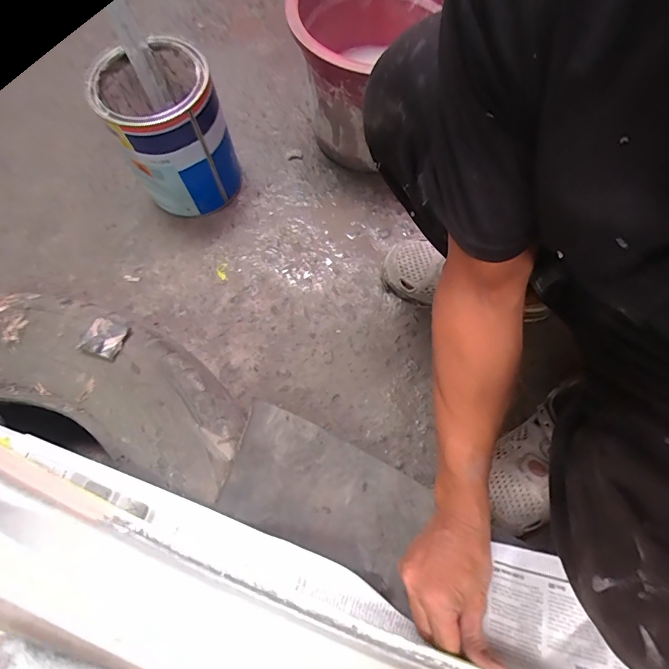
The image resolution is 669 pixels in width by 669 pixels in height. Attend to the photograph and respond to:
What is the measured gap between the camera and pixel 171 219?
0.718m

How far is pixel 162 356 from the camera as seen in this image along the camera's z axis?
0.466 meters

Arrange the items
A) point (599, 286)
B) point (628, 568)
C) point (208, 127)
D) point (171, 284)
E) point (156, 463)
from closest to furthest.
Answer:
point (628, 568)
point (599, 286)
point (156, 463)
point (208, 127)
point (171, 284)

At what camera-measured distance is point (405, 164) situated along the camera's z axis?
34.4 cm

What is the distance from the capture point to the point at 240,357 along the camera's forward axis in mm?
643

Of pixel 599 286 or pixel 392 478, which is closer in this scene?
pixel 599 286

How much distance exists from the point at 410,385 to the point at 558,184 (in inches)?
16.61

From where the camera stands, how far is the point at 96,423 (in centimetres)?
46.2

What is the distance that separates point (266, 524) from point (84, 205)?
0.698 meters

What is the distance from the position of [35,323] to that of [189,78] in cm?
44.0

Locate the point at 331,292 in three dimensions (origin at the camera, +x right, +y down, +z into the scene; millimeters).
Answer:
(-6, -69, 677)

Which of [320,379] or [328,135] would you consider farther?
[328,135]

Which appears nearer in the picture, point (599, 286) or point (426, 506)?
point (599, 286)

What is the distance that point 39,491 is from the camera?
0.378 m

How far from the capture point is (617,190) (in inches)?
8.58

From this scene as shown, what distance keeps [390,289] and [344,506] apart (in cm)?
34.8

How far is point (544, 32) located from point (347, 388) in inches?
19.31

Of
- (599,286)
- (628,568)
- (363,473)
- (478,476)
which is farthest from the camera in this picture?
(363,473)

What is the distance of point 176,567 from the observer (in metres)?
0.355

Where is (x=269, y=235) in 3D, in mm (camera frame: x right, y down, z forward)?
(-113, -172, 714)

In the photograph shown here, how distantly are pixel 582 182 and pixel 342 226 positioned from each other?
0.519 meters

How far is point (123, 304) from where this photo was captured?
2.213ft

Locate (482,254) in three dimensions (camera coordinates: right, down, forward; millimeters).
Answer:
(116, -63, 322)
